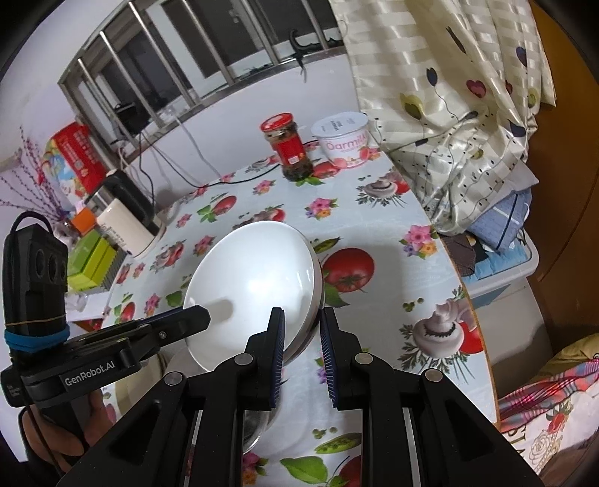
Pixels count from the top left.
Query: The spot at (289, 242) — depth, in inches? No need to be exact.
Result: 6
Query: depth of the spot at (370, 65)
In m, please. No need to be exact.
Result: 0.39
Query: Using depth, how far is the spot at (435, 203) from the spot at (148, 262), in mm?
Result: 728
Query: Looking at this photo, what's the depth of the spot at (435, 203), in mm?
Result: 469
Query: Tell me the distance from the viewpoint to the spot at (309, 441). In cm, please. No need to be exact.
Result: 18
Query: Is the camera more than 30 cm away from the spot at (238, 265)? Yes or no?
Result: no
